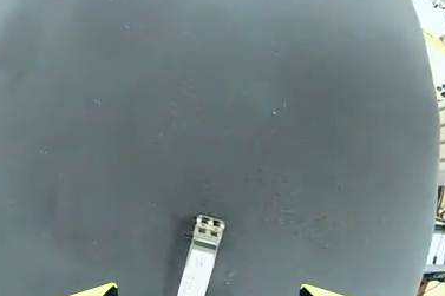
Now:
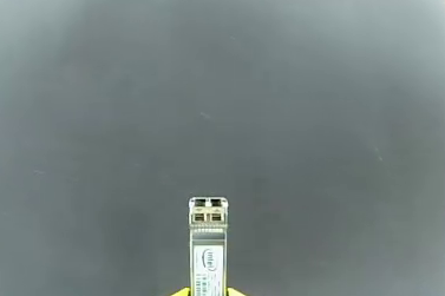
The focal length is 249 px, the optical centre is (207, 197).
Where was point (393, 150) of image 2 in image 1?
[296, 104]
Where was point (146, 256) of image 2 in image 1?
[44, 231]
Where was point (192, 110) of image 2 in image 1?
[77, 92]
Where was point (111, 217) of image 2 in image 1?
[17, 198]
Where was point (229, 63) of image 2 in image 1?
[113, 42]
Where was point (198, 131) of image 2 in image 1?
[80, 110]
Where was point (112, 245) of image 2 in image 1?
[20, 224]
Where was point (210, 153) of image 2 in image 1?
[89, 129]
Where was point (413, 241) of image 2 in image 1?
[332, 206]
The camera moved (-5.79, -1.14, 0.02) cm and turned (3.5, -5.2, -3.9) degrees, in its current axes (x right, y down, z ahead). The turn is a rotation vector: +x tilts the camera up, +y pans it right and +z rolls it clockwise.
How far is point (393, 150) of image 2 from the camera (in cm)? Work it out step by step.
Match in image 1: (296, 104)
Lens distortion: too large to triangulate
Depth ≈ 13.2 cm
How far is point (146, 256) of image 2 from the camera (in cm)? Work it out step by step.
Match in image 1: (44, 231)
Lens distortion: too large to triangulate
Depth ≈ 14.1 cm
